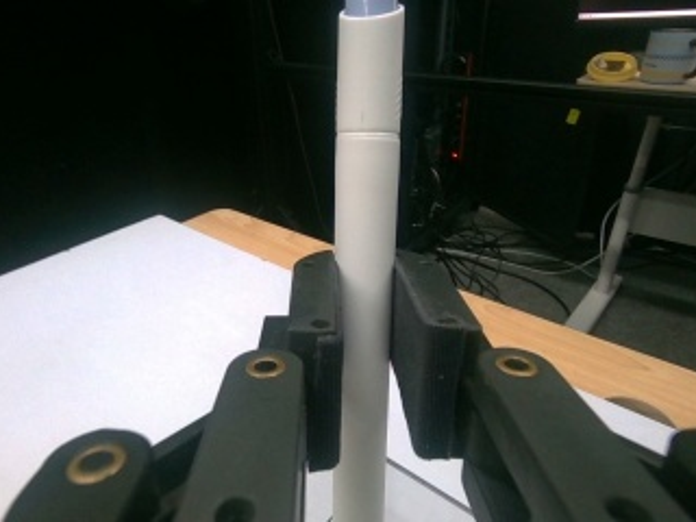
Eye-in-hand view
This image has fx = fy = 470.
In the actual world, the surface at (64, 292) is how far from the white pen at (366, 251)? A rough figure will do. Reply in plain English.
The distance from the surface at (64, 292) to the white pen at (366, 251) is 46 centimetres.
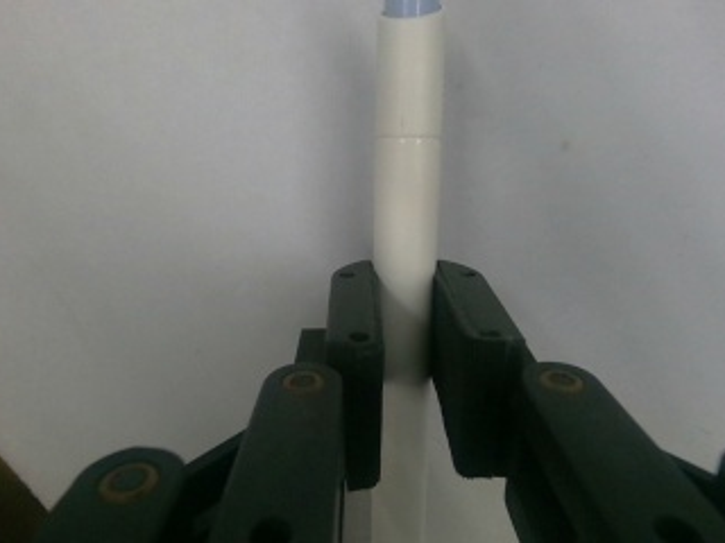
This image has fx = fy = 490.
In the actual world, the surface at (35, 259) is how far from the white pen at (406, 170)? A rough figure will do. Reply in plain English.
The distance from the surface at (35, 259) to the white pen at (406, 170) is 9 centimetres.
